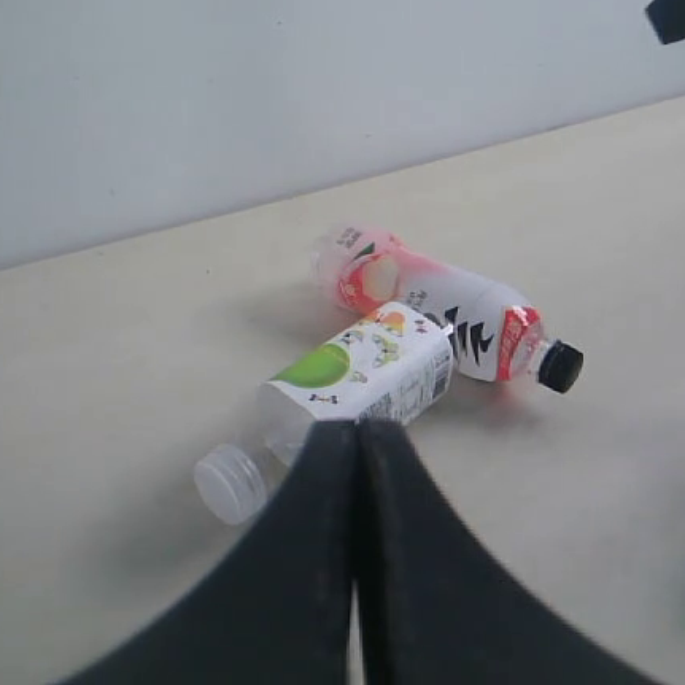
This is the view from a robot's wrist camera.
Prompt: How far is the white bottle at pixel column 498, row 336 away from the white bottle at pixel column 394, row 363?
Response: approx 77 mm

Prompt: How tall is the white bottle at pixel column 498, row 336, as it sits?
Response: It's 64 mm tall.

